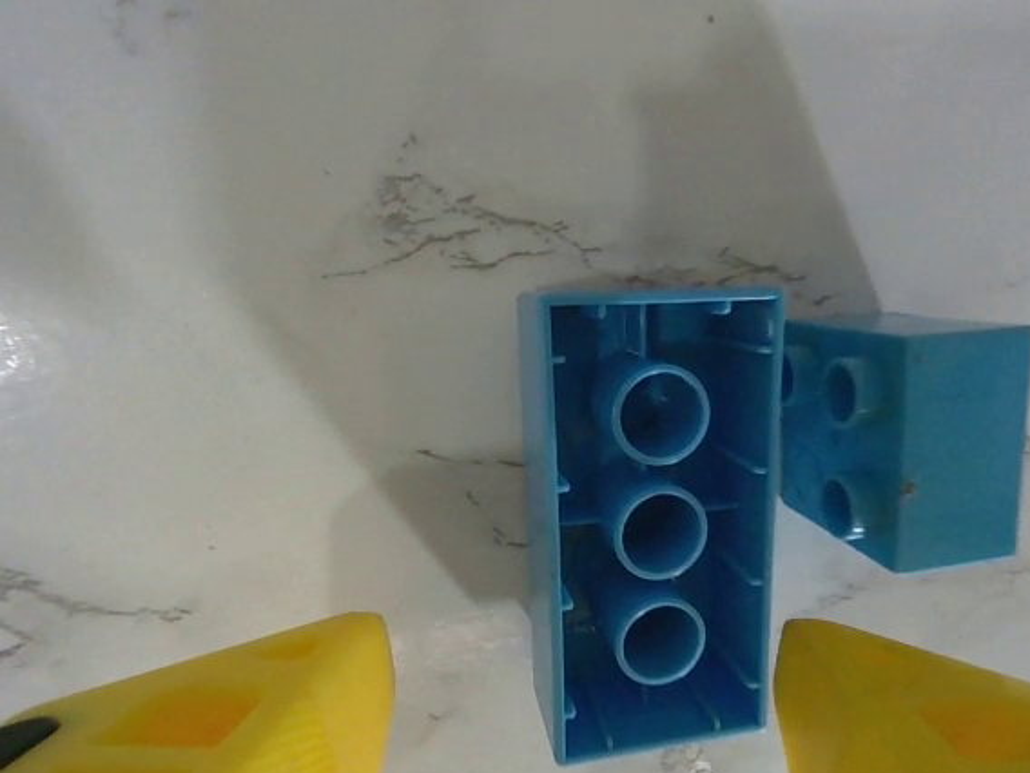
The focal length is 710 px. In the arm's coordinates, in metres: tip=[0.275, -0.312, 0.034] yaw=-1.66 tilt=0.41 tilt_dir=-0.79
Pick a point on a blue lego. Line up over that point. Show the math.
Blue lego: pixel (657, 518)
Spot straight below the gripper: (580, 645)
Offset right in the picture ≈ 0.012 m
Offset up in the picture ≈ 0.016 m
Picture right, in the arm's axes = (cos(yaw), sin(yaw)) = (cos(-1.66), sin(-1.66)) = (-0.089, -0.996)
Picture up, in the arm's axes = (-sin(yaw), cos(yaw)) = (0.996, -0.089)
Move = offset right × picture right + offset up × picture up = 0.012 × (-0.089, -0.996) + 0.016 × (0.996, -0.089) = (0.015, -0.013) m
Goal = tip + move = (0.275, -0.312) + (0.015, -0.013) = (0.290, -0.325) m
Length of the move = √(0.015² + (-0.013)²) = 0.01985 m
Already lined up (within 0.02 m)? 0.01985 < 0.02, so yes
